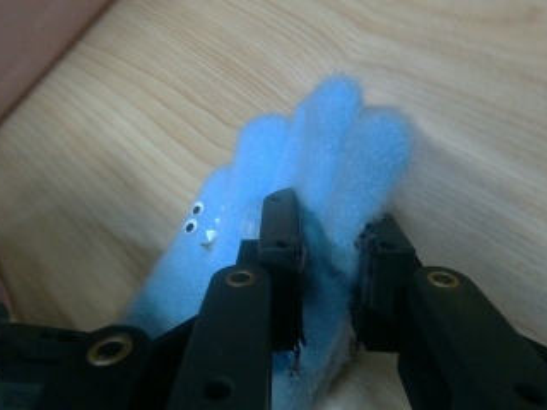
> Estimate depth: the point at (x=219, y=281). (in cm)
7.0
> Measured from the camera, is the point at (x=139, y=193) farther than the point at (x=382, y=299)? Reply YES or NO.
YES
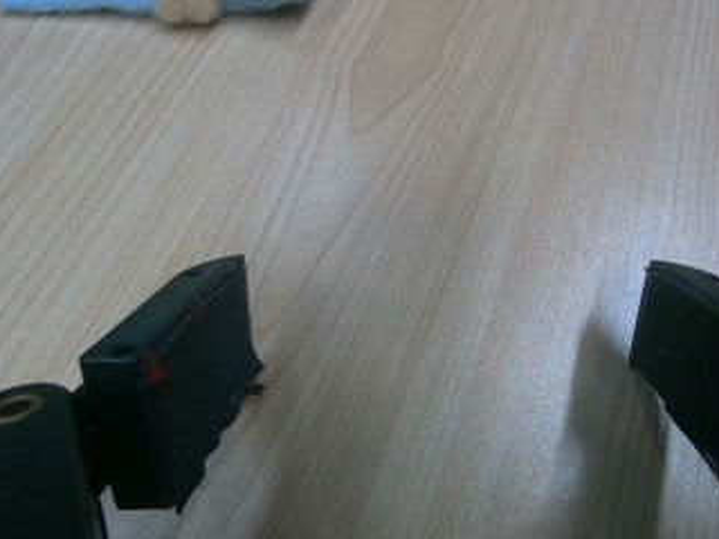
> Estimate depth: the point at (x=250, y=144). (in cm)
13.3
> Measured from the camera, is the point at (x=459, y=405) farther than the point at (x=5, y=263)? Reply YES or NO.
NO
